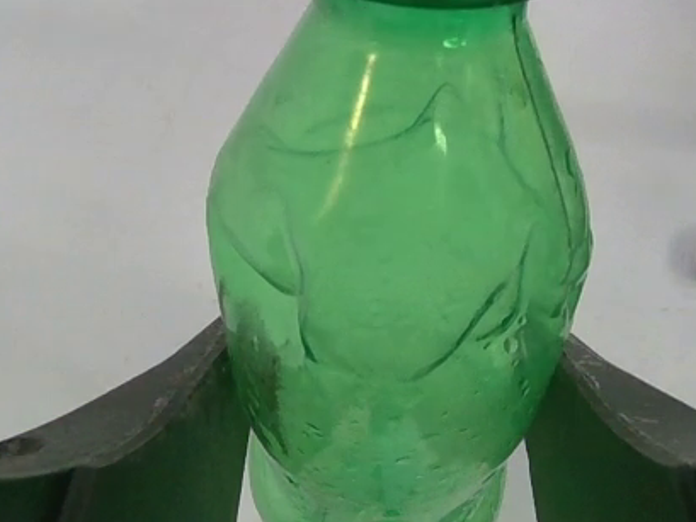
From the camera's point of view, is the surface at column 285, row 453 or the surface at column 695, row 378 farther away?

surface at column 695, row 378

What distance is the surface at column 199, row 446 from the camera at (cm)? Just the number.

10.2

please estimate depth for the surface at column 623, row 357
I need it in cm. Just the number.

30.3

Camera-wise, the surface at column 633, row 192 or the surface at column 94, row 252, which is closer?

surface at column 633, row 192

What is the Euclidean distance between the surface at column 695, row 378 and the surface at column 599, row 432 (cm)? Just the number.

24.1

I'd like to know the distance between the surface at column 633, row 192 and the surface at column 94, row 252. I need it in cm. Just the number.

31.9

